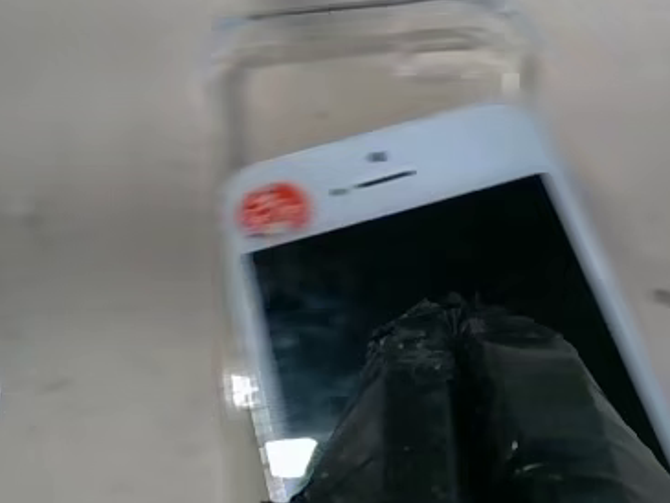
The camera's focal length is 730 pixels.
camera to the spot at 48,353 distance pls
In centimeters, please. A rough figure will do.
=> 12 cm
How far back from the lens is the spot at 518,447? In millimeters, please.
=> 63 mm
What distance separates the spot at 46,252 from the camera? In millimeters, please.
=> 131 mm
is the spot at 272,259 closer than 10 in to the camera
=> Yep
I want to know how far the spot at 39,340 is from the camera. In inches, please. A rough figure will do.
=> 5 in
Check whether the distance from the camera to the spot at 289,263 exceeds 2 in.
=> Yep
